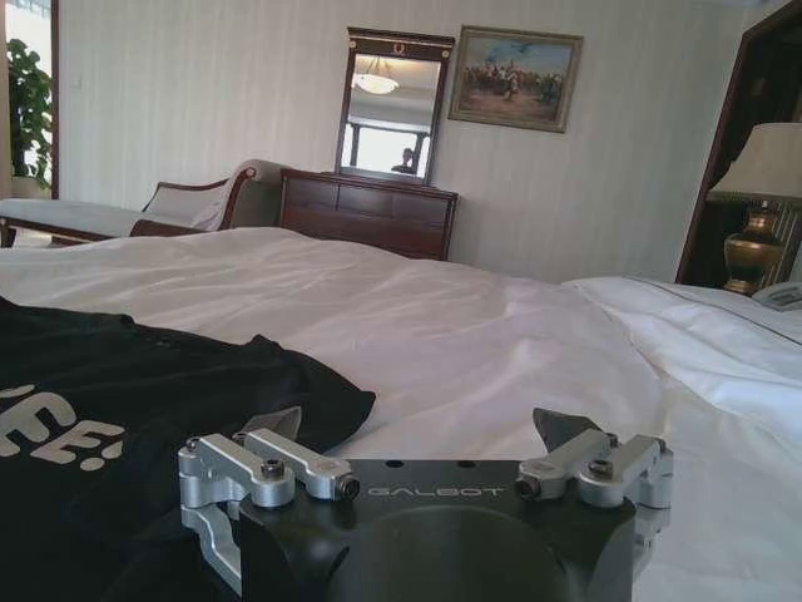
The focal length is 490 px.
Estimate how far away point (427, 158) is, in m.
3.49
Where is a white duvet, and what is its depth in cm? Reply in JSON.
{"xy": [460, 348], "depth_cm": 69.1}
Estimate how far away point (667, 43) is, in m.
3.15
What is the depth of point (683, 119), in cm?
321.3
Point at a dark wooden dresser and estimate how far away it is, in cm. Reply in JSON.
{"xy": [402, 218], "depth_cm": 314.1}
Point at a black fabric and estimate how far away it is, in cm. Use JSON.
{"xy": [90, 519], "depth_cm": 26.6}
